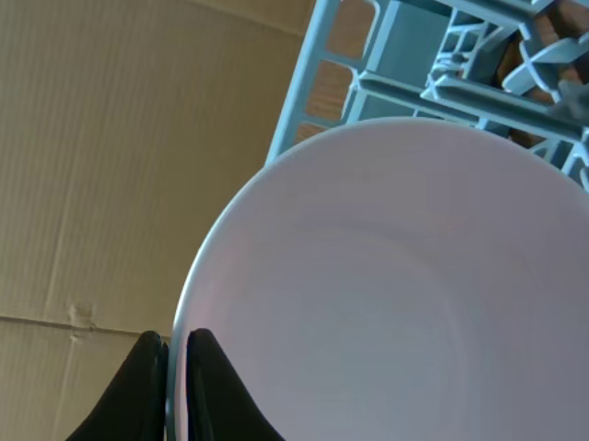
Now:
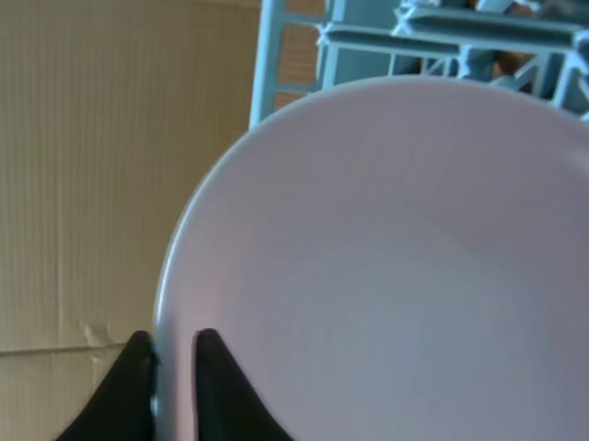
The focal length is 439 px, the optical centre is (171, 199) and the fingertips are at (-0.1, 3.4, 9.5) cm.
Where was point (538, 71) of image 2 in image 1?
[546, 153]
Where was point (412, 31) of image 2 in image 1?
[439, 97]
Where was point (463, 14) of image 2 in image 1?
[486, 91]
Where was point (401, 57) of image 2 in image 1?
[423, 113]
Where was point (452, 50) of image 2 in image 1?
[472, 118]
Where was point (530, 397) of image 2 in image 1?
out of view
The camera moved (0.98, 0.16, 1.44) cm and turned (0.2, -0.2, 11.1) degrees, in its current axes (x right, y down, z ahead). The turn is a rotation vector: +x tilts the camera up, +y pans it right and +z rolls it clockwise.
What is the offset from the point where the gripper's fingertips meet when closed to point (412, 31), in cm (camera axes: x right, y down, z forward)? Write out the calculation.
In image 1: (439, 97)
Lens distortion: small
With the camera's turn undone = (439, 97) rotated by (-0.2, 0.2, -11.1) degrees = (416, 49)
Disparity in y = 49 - 31 = 18 px
Pixels from centre = 49 - 199 = -150 px
Depth = (focal length · move down - pixels from centre · move ahead) / disparity = (439 · 0.16 - (-150) · 1.44) / 18 = (70.24 - (-216)) / 18 = 286.24 / 18 = 15.9 cm
Right of the camera = (x - centre x) · depth / focal length = (412 - 171) · 15.9 / 439 = 8.7 cm
Down from the camera = (y - centre y) · depth / focal length = (31 - 199) · 15.9 / 439 = -6.1 cm
Offset = (right, down, depth) - fingertips = (8.7, -6.1, 15.9) - (-0.1, 3.4, 9.5) = (8.8, -9.5, 6.4) cm
Between the fingers? no
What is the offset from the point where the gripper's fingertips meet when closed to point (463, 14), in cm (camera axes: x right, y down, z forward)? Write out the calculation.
In image 1: (486, 91)
Lens distortion: small, but the parallax is too slight for a reliable depth
Depth by eye ≈ 15.9 cm
Right of the camera ≈ 10.7 cm
Down from the camera ≈ -6.8 cm
Offset = (right, down, depth) - fingertips = (10.7, -6.8, 15.9) - (-0.1, 3.4, 9.5) = (10.8, -10.2, 6.4) cm
Between the fingers? no
